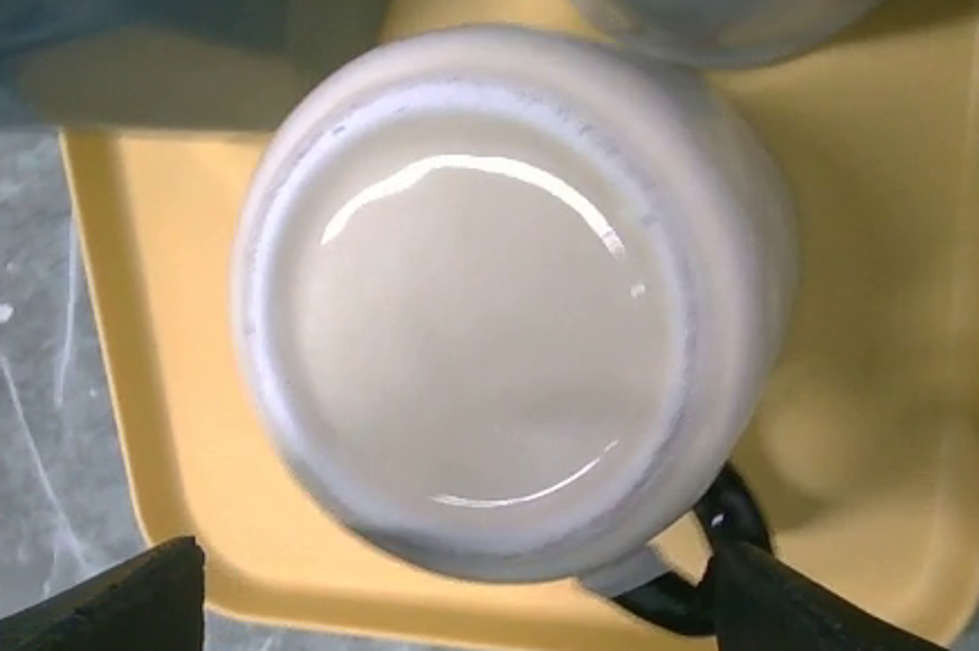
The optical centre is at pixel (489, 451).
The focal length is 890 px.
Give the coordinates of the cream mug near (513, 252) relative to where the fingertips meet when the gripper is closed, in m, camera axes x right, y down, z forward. [0.009, -0.045, -0.030]
